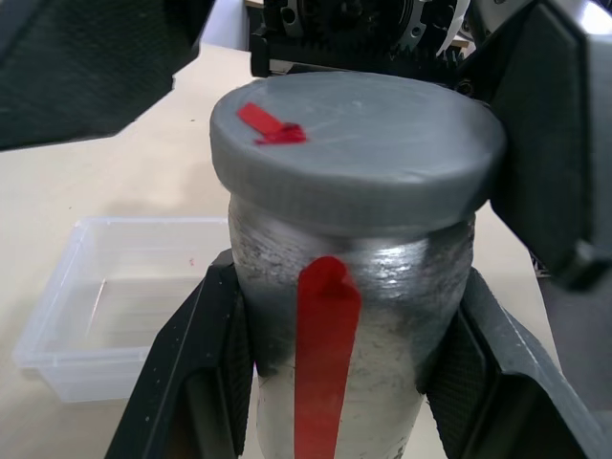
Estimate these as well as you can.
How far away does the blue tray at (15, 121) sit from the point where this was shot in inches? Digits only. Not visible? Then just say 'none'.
none
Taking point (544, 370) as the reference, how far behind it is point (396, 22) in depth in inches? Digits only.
1.6
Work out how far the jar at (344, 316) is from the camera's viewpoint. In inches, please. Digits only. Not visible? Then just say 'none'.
2.3
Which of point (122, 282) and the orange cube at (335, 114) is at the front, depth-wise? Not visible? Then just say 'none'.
none
